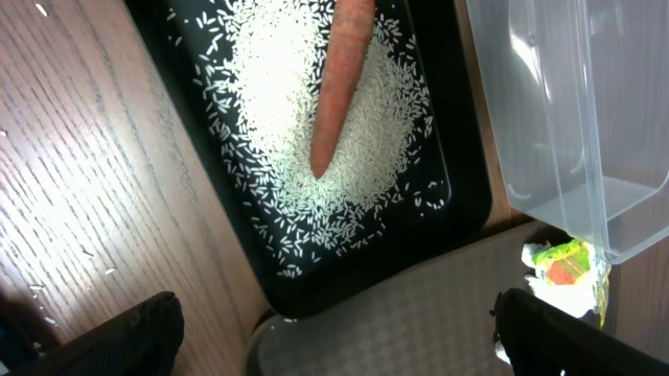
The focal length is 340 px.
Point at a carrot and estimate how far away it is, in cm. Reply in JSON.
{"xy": [351, 27], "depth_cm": 21.5}
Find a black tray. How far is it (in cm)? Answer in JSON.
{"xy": [429, 231], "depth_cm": 29.5}
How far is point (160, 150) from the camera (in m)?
0.227
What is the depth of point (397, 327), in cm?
32.1
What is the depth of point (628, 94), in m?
0.299
